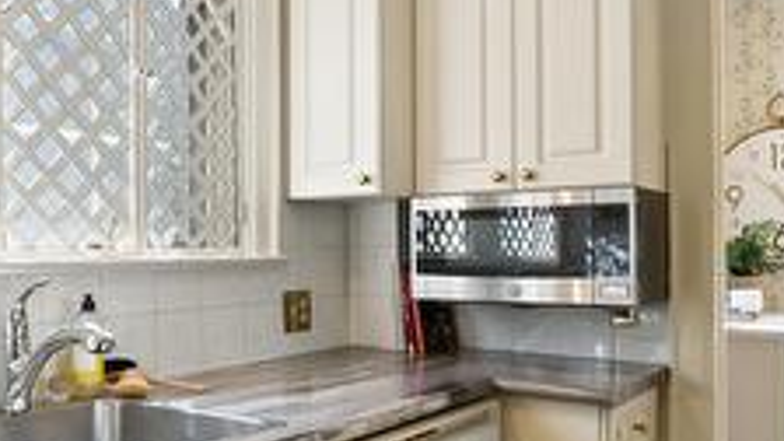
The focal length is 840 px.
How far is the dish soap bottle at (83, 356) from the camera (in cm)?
179.9
